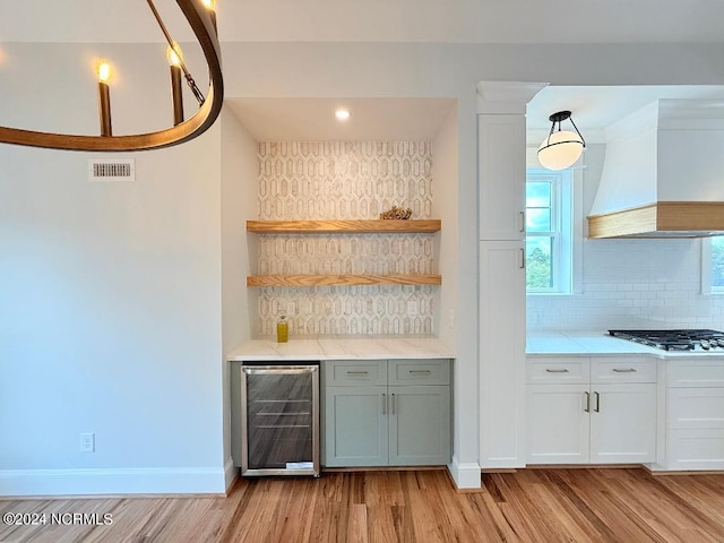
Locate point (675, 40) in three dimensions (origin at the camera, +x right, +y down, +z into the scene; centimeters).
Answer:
(204, -150, 235)

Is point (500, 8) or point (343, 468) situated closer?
point (500, 8)

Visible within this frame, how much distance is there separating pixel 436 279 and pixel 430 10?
1766 millimetres

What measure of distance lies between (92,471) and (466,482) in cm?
245

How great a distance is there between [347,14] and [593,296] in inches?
119

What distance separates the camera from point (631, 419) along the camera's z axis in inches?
101

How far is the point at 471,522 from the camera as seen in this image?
83.4 inches

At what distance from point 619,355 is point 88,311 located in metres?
3.61

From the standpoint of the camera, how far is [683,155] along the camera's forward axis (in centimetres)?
268

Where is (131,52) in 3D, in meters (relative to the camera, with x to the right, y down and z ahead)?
(-1.48, -1.41, 2.32)

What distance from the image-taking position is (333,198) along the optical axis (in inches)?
124

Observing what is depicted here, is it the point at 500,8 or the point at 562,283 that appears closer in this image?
the point at 500,8

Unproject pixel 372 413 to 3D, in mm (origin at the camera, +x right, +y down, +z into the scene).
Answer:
(75, 997, 2539)

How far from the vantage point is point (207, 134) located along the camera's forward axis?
234cm

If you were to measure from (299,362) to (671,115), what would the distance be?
10.6 feet

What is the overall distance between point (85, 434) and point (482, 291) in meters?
2.76

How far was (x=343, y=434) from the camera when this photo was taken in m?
2.54

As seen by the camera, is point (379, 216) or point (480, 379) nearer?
point (480, 379)

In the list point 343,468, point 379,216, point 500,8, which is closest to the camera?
point 500,8

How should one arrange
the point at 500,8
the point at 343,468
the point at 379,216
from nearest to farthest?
the point at 500,8 → the point at 343,468 → the point at 379,216

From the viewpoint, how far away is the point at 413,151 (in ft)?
10.3

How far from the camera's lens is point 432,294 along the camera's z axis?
10.2 feet

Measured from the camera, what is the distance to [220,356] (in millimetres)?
2373
